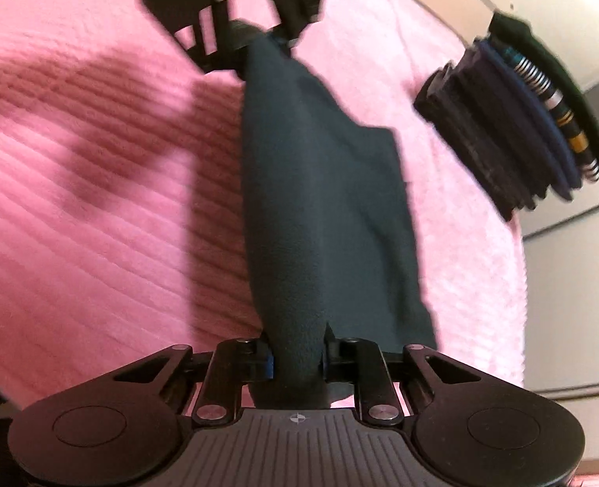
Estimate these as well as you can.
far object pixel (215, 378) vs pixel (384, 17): pixel (384, 17)
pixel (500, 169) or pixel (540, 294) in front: pixel (500, 169)
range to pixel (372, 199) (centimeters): 29.9
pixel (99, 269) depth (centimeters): 16.9
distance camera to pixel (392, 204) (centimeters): 31.0
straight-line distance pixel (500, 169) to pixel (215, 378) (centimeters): 57.6
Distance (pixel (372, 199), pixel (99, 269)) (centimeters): 26.1
